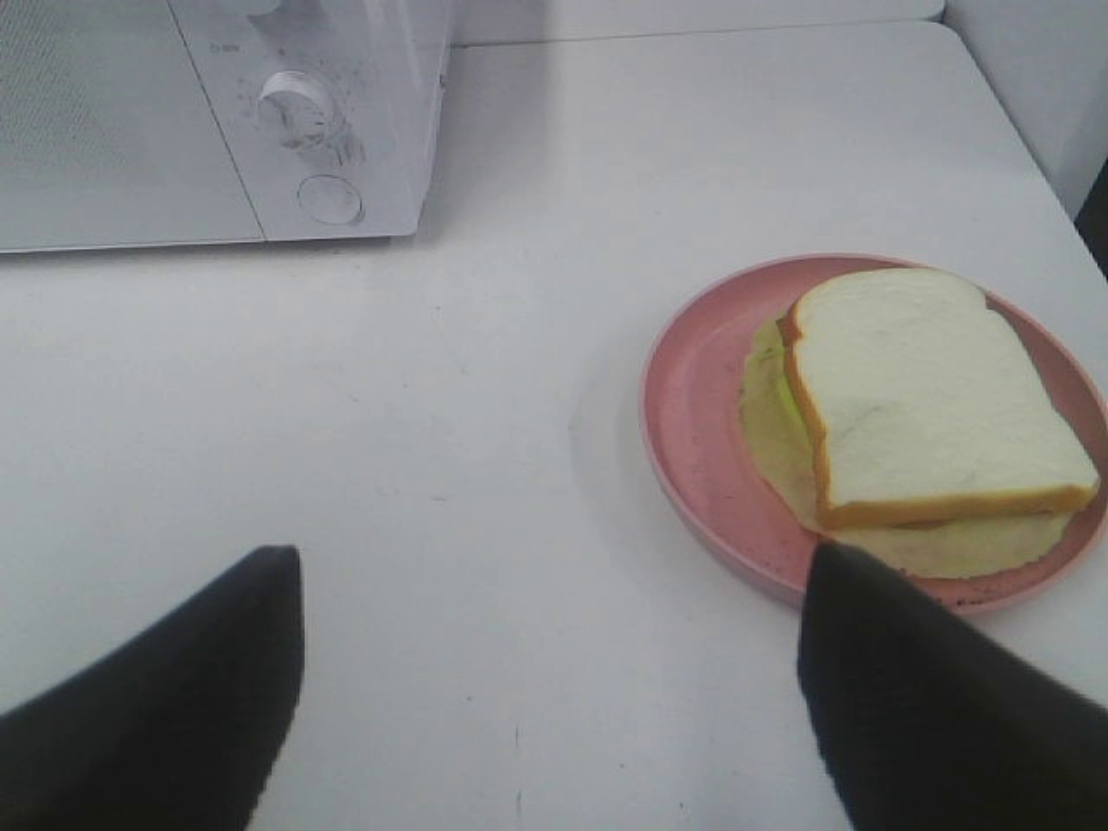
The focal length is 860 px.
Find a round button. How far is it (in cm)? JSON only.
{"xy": [329, 199], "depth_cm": 49.9}
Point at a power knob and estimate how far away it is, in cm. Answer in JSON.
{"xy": [298, 108], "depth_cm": 43.5}
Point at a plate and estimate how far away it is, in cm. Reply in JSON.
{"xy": [714, 485], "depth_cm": 40.8}
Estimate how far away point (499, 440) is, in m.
0.441
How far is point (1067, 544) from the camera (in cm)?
36.5
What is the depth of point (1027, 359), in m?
0.391
